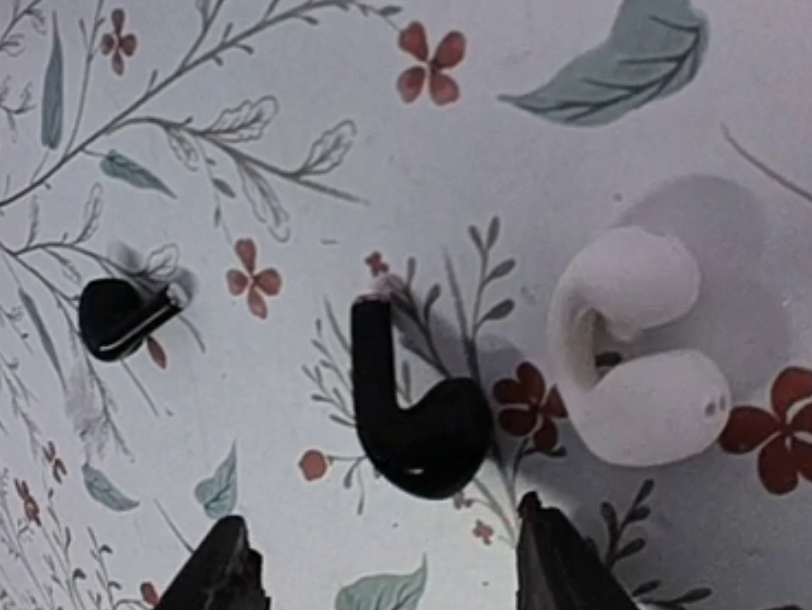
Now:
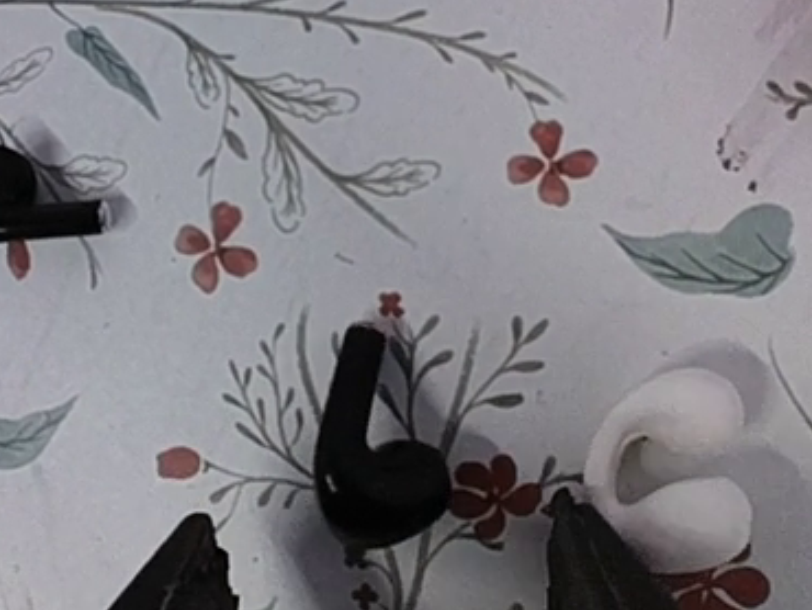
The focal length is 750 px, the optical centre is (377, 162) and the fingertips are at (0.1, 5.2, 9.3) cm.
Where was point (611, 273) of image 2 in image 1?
[527, 141]
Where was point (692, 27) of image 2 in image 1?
out of view
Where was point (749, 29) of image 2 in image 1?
out of view
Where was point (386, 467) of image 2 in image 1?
[414, 427]
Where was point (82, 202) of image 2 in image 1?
[156, 294]
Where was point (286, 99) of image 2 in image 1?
[234, 131]
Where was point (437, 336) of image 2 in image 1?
[421, 276]
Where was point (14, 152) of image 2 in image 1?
[105, 279]
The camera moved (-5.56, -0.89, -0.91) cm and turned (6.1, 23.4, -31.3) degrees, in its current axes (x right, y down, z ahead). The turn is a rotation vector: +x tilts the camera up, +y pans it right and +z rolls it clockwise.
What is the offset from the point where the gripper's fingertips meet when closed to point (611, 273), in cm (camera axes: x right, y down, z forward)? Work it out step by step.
Same point in image 1: (527, 141)
Lens distortion: small
Corrected for the turn = (527, 141) rotated by (-6.1, -23.4, 31.3) degrees = (198, 217)
Disparity in x = 198 - 611 = -413 px
Pixels from centre = 198 - 377 = -179 px
Depth = (focal length * move right - pixels from centre * move ahead) / disparity = (750 * (-5.56) - (-179) * (-0.91)) / (-413) = (-4170 - 162.89) / (-413) = -4332.89 / (-413) = 10.5 cm
Right of the camera = (x - centre x) * depth / focal length = (611 - 377) * 10.5 / 750 = 3.3 cm
Down from the camera = (y - centre y) * depth / focal length = (273 - 162) * 10.5 / 750 = 1.6 cm
From the fingertips = (right, down, depth) - fingertips = (3.3, 1.6, 10.5) - (0.1, 5.2, 9.3) = (3.2, -3.6, 1.2) cm
Would closing now pinch that exact spot? no
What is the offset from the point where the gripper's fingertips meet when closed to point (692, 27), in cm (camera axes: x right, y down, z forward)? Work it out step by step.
Same point in image 1: out of view, so can't triangulate
Estimated depth ≈ 10.9 cm
Right of the camera ≈ 4.9 cm
Down from the camera ≈ -2.1 cm
From the fingertips = (right, down, depth) - fingertips = (4.9, -2.1, 10.9) - (0.1, 5.2, 9.3) = (4.8, -7.3, 1.6) cm
Would closing now pinch that exact spot? no
